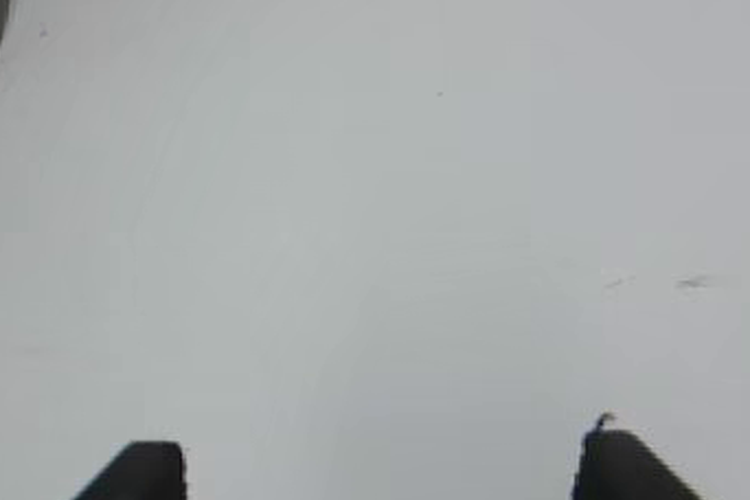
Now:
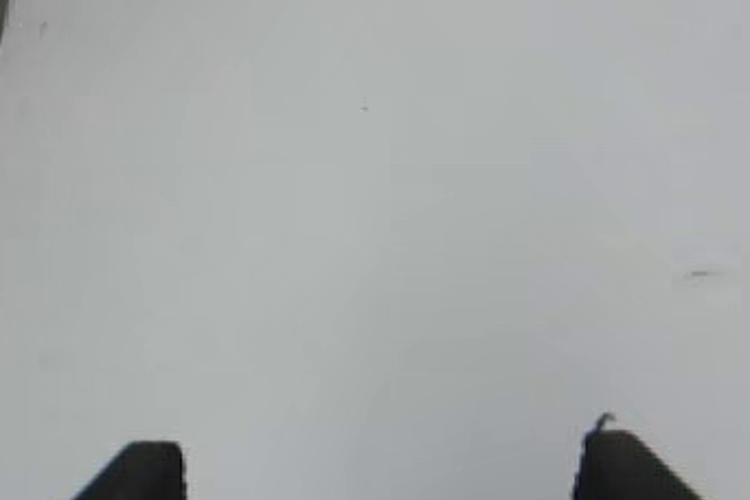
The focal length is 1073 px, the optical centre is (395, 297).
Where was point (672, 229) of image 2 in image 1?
[663, 239]
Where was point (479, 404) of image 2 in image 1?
[473, 404]
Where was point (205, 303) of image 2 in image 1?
[199, 301]
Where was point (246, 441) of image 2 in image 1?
[239, 436]
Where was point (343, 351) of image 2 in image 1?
[337, 350]
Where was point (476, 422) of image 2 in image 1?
[471, 421]
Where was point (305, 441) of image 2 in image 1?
[299, 437]
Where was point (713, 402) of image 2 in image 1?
[706, 406]
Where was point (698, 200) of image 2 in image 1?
[688, 213]
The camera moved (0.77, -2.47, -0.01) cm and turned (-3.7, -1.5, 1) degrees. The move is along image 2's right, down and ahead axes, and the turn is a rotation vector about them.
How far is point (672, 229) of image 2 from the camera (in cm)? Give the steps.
Match in image 1: (663, 239)
Lens distortion: small
Without the rotation = (663, 239) rotated by (3.7, 1.5, -1) degrees = (693, 164)
Shift in y = 164 - 229 = -65 px
Pixels from centre = 164 - 297 = -133 px
Depth = (focal length * move down - pixels from centre * move ahead) / shift = (1073 * (-2.47) - (-133) * (-0.01)) / (-65) = (-2650.31 - 1.33) / (-65) = -2651.64 / (-65) = 40.8 cm
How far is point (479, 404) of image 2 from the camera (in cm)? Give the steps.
Match in image 1: (473, 404)
Lens distortion: small
Without the rotation = (473, 404) rotated by (3.7, 1.5, -1) degrees = (502, 333)
Shift in y = 333 - 404 = -71 px
Pixels from centre = 333 - 297 = 36 px
Depth = (focal length * move down - pixels from centre * move ahead) / shift = (1073 * (-2.47) - 36 * (-0.01)) / (-71) = (-2650.31 - (-0.36)) / (-71) = -2649.95 / (-71) = 37.3 cm
